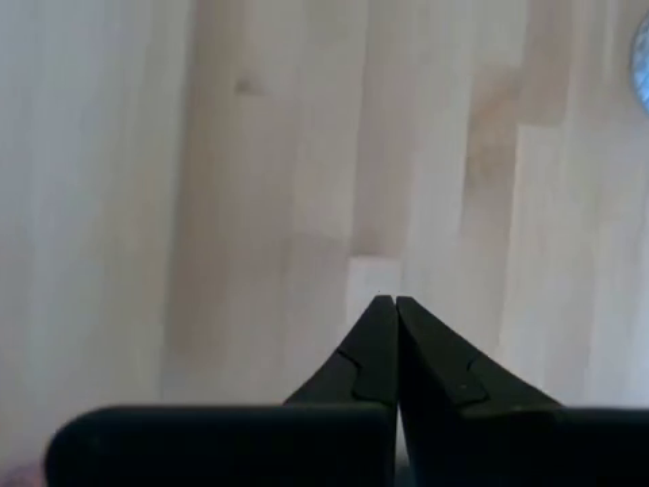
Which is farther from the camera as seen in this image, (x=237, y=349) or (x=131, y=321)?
(x=237, y=349)

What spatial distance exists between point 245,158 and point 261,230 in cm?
5.5

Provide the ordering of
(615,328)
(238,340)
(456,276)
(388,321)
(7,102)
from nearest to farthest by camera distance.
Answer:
1. (388,321)
2. (7,102)
3. (238,340)
4. (456,276)
5. (615,328)

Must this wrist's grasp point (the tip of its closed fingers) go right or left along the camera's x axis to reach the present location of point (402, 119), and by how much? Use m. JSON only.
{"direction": "right", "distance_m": 0.045}

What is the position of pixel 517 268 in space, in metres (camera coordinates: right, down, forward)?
(0.170, 0.022, 0.376)

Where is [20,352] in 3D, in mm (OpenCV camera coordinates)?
(-119, 43, 181)

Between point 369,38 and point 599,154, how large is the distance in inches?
9.23

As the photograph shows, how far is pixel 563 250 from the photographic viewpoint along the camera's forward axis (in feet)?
1.254

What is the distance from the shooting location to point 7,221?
7.00 inches

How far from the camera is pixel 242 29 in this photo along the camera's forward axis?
0.328m

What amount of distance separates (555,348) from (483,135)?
0.667 feet

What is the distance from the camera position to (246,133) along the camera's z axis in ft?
1.091

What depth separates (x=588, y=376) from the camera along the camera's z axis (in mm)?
394

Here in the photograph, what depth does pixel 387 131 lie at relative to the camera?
0.350 metres

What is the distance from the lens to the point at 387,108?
0.349 meters

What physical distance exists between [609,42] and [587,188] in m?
0.135

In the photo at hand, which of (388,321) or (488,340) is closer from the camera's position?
(388,321)

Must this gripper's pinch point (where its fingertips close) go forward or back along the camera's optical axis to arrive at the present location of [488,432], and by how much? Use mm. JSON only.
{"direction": "back", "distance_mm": 59}

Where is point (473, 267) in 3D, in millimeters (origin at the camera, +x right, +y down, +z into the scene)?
(129, 20, 369)

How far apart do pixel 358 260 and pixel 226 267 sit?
102 millimetres

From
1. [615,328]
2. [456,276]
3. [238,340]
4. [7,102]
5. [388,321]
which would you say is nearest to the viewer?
[388,321]

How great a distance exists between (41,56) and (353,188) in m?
0.219

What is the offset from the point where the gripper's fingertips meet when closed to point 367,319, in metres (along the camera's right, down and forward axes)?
(-0.010, -0.002, -0.018)

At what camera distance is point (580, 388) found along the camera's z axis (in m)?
0.393

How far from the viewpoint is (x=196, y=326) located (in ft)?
1.096

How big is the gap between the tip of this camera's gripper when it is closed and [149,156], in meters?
0.130
